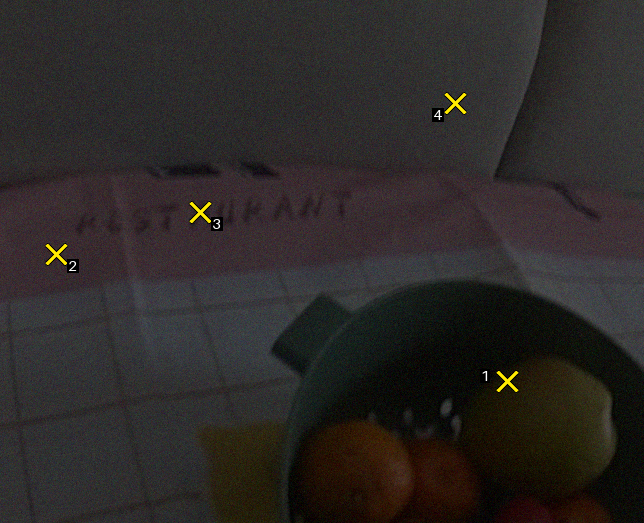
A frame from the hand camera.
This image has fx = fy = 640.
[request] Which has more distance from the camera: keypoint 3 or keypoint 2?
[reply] keypoint 3
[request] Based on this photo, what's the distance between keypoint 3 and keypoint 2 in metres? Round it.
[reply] approx. 0.09 metres
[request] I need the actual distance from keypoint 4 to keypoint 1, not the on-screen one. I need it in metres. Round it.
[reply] approx. 0.28 metres
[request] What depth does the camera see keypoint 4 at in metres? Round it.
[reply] approx. 0.47 metres
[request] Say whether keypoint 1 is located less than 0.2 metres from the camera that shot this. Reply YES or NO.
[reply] NO
